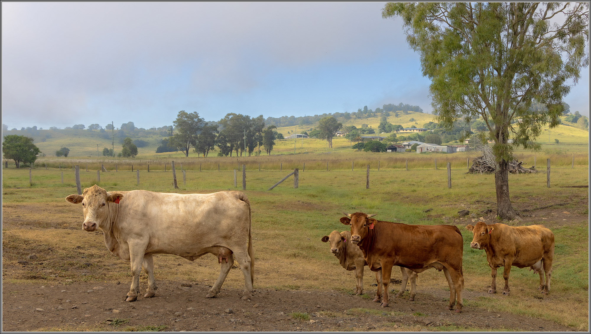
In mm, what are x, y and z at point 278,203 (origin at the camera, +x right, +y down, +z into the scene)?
(-869, 1850, 18859)

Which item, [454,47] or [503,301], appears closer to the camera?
[503,301]

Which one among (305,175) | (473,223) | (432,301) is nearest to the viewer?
(432,301)

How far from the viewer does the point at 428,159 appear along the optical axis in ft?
167

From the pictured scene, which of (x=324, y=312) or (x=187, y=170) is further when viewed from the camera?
(x=187, y=170)

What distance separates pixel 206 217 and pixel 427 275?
21.7 feet

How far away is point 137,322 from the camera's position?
569 cm

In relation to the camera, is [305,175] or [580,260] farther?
[305,175]

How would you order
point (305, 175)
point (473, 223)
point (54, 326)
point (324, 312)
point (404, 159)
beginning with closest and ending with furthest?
1. point (54, 326)
2. point (324, 312)
3. point (473, 223)
4. point (305, 175)
5. point (404, 159)

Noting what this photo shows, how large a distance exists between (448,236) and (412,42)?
12.2m

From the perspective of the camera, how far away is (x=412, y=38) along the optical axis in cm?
1716

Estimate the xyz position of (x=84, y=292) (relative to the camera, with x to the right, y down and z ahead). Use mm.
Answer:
(-3906, 2332, 6938)

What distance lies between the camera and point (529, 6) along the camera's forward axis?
1535cm

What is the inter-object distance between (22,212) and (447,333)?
15.0 meters

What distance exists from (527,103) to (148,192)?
15.3 meters

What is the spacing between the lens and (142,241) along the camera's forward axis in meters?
6.90

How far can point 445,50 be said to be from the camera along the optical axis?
15.8m

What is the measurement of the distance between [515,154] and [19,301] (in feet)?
202

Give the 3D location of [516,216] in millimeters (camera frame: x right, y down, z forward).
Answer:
(9408, 2090, 15930)

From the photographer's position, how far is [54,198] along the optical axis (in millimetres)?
18875

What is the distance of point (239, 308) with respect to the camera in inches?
259

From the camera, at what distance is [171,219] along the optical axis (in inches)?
275

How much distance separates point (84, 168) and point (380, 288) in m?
55.1
